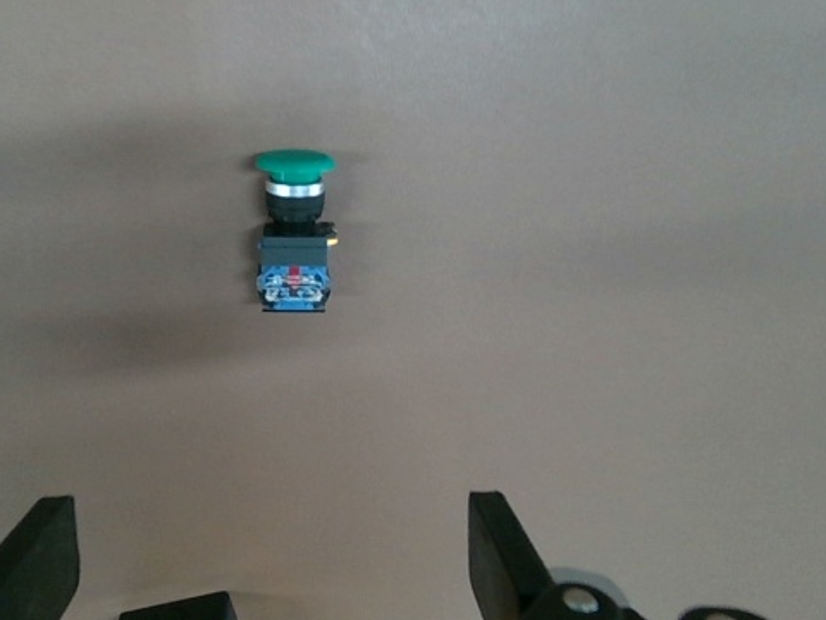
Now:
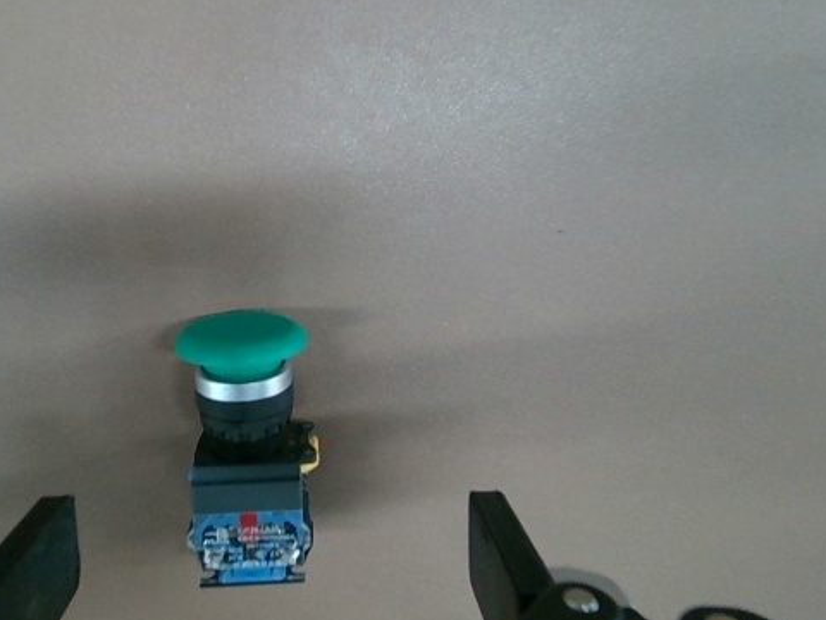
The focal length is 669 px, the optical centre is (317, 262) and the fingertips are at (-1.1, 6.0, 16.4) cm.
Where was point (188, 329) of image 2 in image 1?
[261, 155]
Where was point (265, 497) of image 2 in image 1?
[304, 257]
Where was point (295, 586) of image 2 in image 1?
[319, 315]
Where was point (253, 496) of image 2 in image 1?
[298, 256]
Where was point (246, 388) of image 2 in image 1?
[297, 188]
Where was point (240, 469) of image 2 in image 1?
[290, 239]
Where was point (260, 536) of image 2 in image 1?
[300, 281]
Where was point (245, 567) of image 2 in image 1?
[290, 300]
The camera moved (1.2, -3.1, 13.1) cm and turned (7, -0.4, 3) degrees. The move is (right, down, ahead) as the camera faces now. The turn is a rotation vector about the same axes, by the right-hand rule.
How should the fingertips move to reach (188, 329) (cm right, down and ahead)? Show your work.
Match in image 1: (261, 155)
Lens distortion: small
Without the rotation = (261, 155) rotated by (-7, 0.4, -3) degrees = (263, 241)
Disparity in y = 241 − 329 = -88 px
Pixels from centre = 241 − 262 = -21 px
Depth = (focal length × move down − pixels from centre × move ahead) / disparity = (669 × (-3.1) − (-21) × 13.1) / (-88) = (-2073.9 − (-275.1)) / (-88) = -1798.8 / (-88) = 20.4 cm
Right of the camera = (x − centre x) × depth / focal length = (188 − 317) × 20.4 / 669 = -3.9 cm
Down from the camera = (y − centre y) × depth / focal length = (329 − 262) × 20.4 / 669 = 2.0 cm
From the fingertips = (right, down, depth) − fingertips = (-3.9, 2.0, 20.4) − (-1.1, 6.0, 16.4) = (-2.8, -4.0, 4.0) cm
Between the fingers? no
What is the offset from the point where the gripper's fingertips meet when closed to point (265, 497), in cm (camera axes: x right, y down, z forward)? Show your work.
Match in image 1: (304, 257)
Lens distortion: small
Without the rotation = (304, 257) rotated by (-7, 0.4, -3) degrees = (311, 340)
Disparity in y = 340 − 497 = -157 px
Pixels from centre = 340 − 262 = 78 px
Depth = (focal length × move down − pixels from centre × move ahead) / disparity = (669 × (-3.1) − 78 × 13.1) / (-157) = (-2073.9 − 1021.8) / (-157) = -3095.7 / (-157) = 19.7 cm
Right of the camera = (x − centre x) × depth / focal length = (265 − 317) × 19.7 / 669 = -1.5 cm
Down from the camera = (y − centre y) × depth / focal length = (497 − 262) × 19.7 / 669 = 6.9 cm
From the fingertips = (right, down, depth) − fingertips = (-1.5, 6.9, 19.7) − (-1.1, 6.0, 16.4) = (-0.4, 0.9, 3.3) cm
Between the fingers? no
